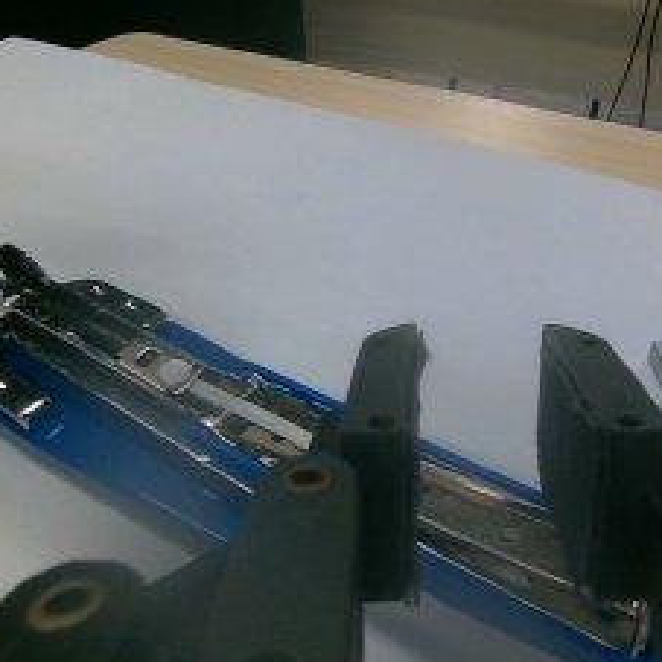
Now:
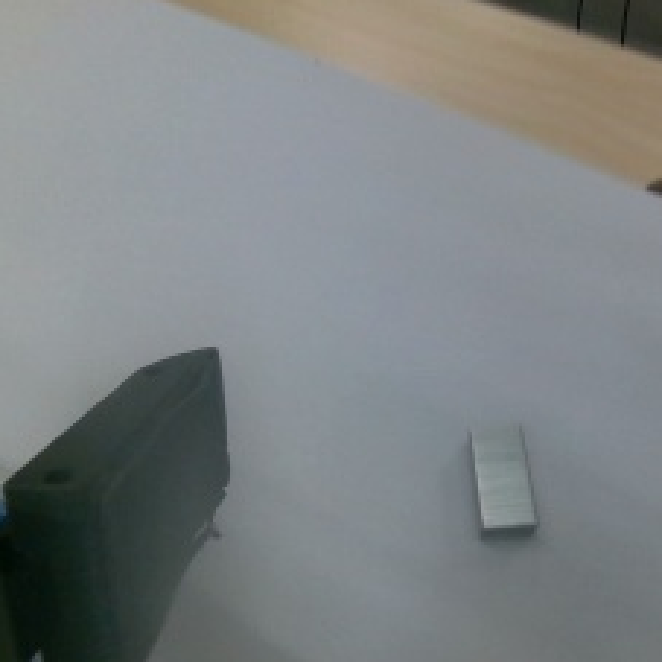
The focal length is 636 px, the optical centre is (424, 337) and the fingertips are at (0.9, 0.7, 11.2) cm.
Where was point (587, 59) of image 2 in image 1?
[657, 145]
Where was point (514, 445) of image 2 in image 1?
out of view
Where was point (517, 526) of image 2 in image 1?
out of view
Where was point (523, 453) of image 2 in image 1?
out of view
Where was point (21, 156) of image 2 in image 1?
[257, 205]
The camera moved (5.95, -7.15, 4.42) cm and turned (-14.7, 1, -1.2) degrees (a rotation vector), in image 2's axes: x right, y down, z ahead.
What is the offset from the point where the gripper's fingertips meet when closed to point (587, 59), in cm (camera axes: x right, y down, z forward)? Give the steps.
Same point in image 1: (657, 145)
Lens distortion: small
Without the rotation = (657, 145) rotated by (14.7, -1, 1.2) degrees = (678, -45)
Disparity in y = -45 - 59 = -104 px
Pixels from centre = -45 - 337 = -382 px
Depth = (focal length * move down - pixels from centre * move ahead) / disparity = (636 * (-7.15) - (-382) * 4.42) / (-104) = (-4547.4 - (-1688.44)) / (-104) = -2858.96 / (-104) = 27.5 cm
Right of the camera = (x - centre x) * depth / focal length = (587 - 424) * 27.5 / 636 = 7.0 cm
Down from the camera = (y - centre y) * depth / focal length = (59 - 337) * 27.5 / 636 = -12.0 cm
From the fingertips = (right, down, depth) - fingertips = (7.0, -12.0, 27.5) - (0.9, 0.7, 11.2) = (6.1, -12.7, 16.3) cm
Is that point where the fingertips would close? no
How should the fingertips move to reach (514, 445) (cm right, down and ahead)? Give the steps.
Same point in image 1: out of view, so can't triangulate
Depth ~ 14.8 cm
Right of the camera = (x - centre x) * depth / focal length = (514 - 424) * 14.8 / 636 = 2.1 cm
Down from the camera = (y - centre y) * depth / focal length = (445 - 337) * 14.8 / 636 = 2.5 cm
From the fingertips = (right, down, depth) - fingertips = (2.1, 2.5, 14.8) - (0.9, 0.7, 11.2) = (1.2, 1.8, 3.6) cm
Is that point where the fingertips would close? no
